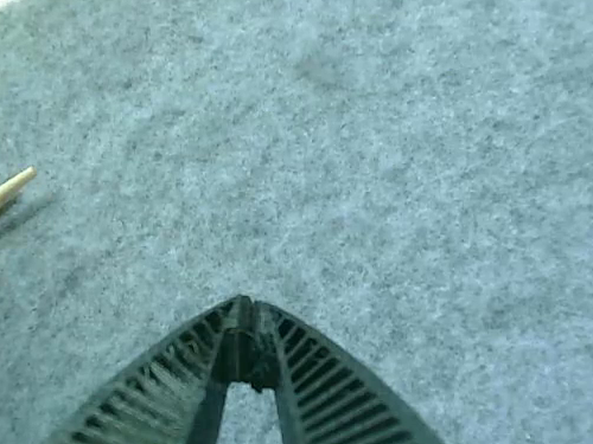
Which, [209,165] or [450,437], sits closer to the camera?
[450,437]

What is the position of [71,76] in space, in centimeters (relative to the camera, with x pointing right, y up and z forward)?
(-9.4, 6.1, 22.1)

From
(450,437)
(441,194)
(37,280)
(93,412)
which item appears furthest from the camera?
(37,280)

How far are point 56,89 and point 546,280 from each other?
0.20 meters

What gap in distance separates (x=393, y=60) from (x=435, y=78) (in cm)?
1.7

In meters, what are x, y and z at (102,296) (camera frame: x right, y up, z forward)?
(-0.066, -0.026, 0.183)

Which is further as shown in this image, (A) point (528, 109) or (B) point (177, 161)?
(B) point (177, 161)

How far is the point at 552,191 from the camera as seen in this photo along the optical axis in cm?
16.1

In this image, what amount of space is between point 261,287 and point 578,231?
95 mm

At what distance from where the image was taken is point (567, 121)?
16.7 centimetres

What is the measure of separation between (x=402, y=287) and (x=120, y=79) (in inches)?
5.48

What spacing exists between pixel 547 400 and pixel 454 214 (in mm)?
57

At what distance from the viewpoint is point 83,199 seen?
199 mm

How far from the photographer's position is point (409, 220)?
16.8 centimetres

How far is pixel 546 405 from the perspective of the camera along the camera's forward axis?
0.14 metres

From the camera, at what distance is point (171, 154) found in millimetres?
196

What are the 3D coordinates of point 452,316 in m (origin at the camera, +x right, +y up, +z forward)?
(0.045, -0.027, 0.155)

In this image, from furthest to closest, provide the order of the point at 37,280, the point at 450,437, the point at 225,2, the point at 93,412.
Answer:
the point at 225,2 > the point at 37,280 > the point at 450,437 > the point at 93,412

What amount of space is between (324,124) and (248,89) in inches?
1.34

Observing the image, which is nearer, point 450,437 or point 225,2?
point 450,437

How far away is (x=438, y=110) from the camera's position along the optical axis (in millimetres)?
179

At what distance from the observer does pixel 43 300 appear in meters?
0.19

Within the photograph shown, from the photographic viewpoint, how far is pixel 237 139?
0.19 metres
